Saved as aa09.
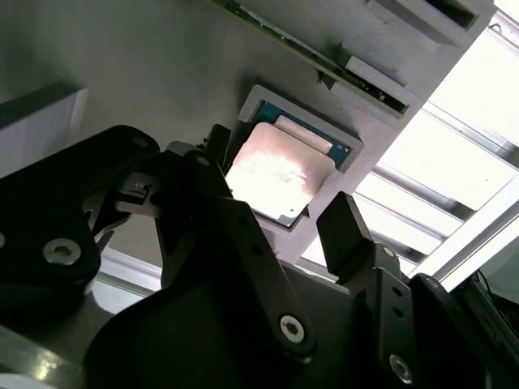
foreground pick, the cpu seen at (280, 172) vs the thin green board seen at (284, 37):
the thin green board
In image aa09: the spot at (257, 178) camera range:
6.1 inches
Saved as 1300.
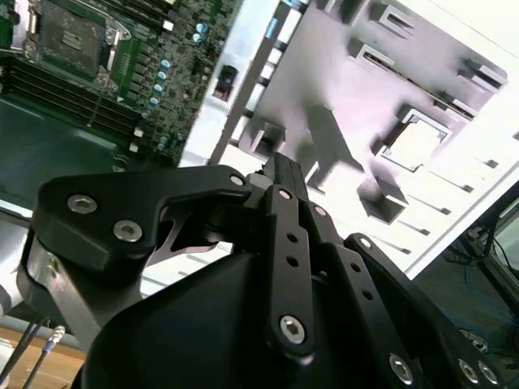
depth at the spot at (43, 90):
13.3 inches
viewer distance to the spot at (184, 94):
13.3 inches
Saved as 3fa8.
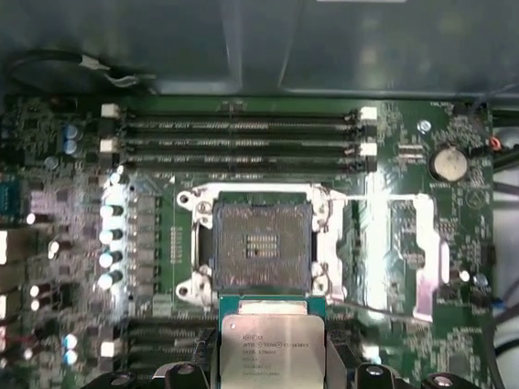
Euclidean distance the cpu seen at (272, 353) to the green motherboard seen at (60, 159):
6.6 inches
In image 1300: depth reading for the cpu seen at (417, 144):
14.0 inches
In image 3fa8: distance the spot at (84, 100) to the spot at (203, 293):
5.4 inches
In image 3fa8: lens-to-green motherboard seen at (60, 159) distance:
8.6 inches
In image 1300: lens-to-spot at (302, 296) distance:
2.9 inches
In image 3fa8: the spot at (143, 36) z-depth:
6.0 inches
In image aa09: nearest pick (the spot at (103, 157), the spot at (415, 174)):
the spot at (103, 157)
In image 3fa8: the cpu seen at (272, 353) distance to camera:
5.8 inches
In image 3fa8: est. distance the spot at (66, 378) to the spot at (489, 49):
11.2 inches
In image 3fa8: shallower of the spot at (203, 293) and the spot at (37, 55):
the spot at (37, 55)
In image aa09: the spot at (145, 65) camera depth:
5.6 inches
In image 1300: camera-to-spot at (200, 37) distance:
11.9 inches
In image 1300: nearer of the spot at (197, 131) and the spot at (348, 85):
the spot at (197, 131)
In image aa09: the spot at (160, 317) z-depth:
2.4 inches
